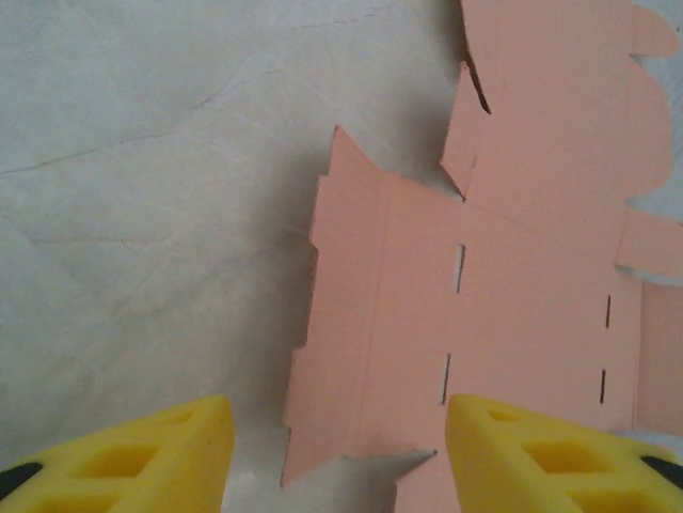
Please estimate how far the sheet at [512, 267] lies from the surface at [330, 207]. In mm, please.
115 mm
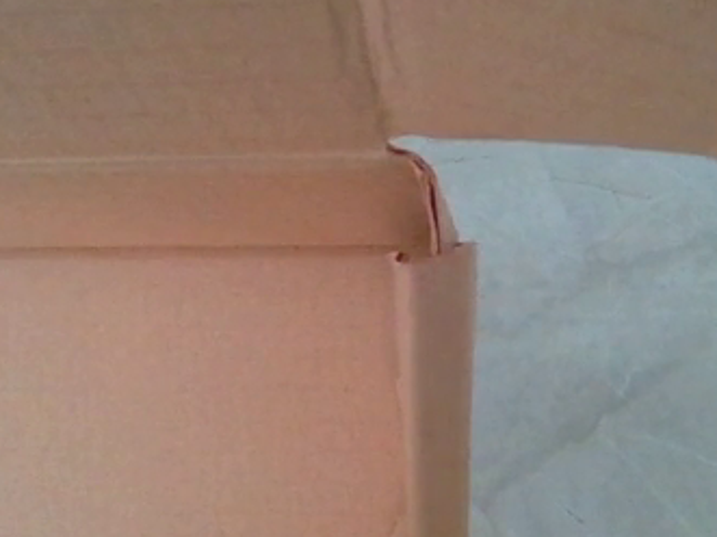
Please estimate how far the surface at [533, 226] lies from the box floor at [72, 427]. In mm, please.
140 mm
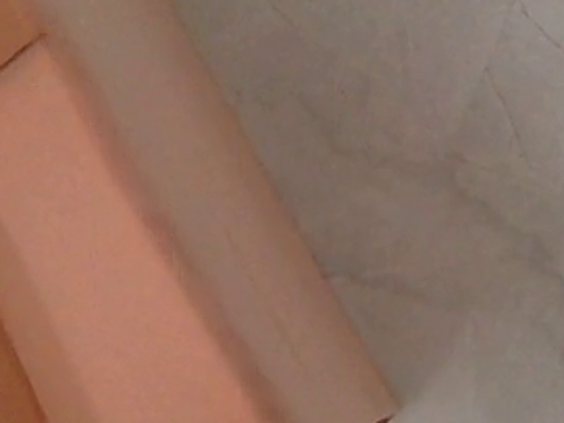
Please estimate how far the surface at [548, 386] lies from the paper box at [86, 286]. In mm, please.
132 mm
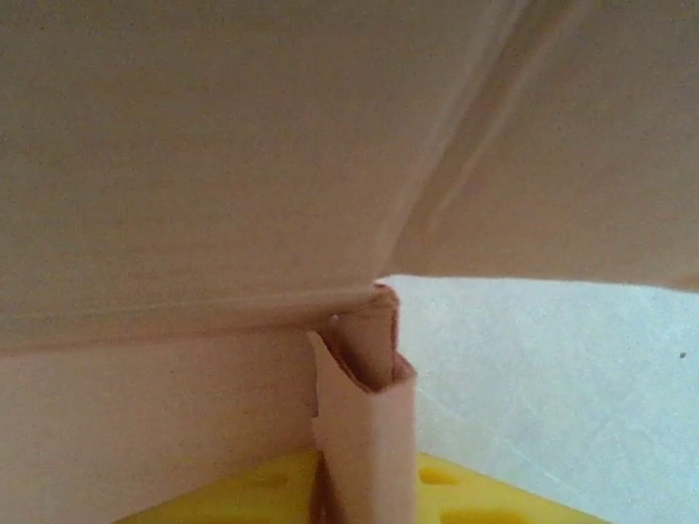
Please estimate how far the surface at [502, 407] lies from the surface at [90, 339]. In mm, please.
77 mm
